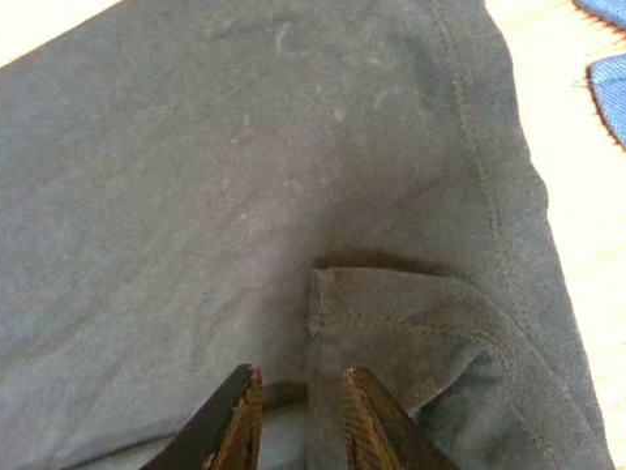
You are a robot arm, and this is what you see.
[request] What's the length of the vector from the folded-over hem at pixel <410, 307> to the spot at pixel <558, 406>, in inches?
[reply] roughly 2.6 in
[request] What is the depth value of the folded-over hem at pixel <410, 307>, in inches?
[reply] I'd estimate 6.3 in.
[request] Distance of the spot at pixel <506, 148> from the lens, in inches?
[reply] Approximately 6.3 in.
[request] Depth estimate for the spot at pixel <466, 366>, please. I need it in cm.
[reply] Looks like 16.1 cm.
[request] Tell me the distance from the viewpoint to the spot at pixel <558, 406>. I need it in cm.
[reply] Approximately 15.9 cm.
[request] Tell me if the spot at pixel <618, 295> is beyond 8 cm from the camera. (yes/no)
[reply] yes
